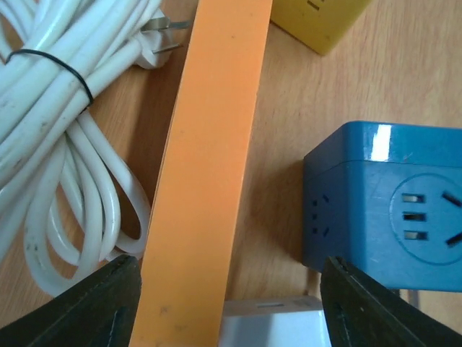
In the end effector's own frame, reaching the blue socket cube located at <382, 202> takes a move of 5.2 cm to the right, 2.1 cm up and 1.1 cm forward.
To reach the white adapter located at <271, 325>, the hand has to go right.
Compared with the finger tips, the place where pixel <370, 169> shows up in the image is higher.
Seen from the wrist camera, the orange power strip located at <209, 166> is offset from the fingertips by 0.8 cm to the left.
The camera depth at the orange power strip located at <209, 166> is 10.5 cm.
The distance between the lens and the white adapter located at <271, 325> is 11.7 cm.
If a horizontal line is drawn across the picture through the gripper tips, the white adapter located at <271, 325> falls below it.
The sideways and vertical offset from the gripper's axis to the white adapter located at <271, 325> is 1.7 cm to the right and 3.6 cm down.
